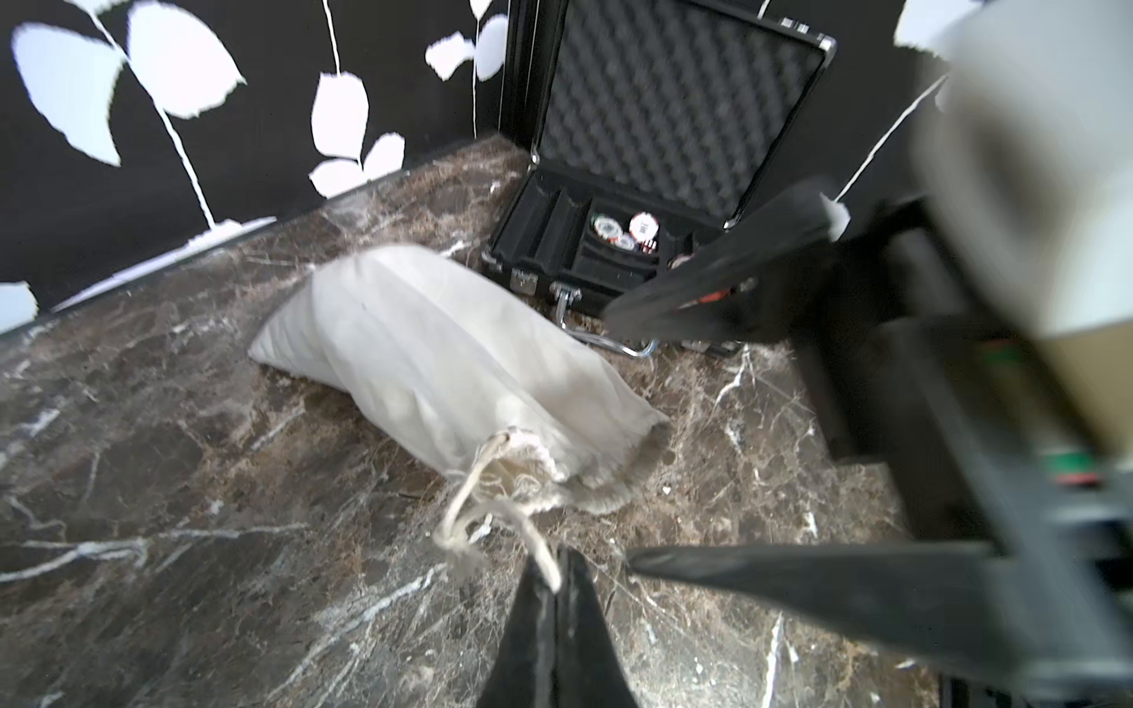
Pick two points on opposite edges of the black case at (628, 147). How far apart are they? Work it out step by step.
Physical size ≈ 30.2 cm
Edges: (539, 119), (754, 188)
Size in pixels = √((754 − 539)² + (188 − 119)²) = 226 px
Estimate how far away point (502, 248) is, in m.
0.448
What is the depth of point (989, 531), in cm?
7.7
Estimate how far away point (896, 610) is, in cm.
7.8
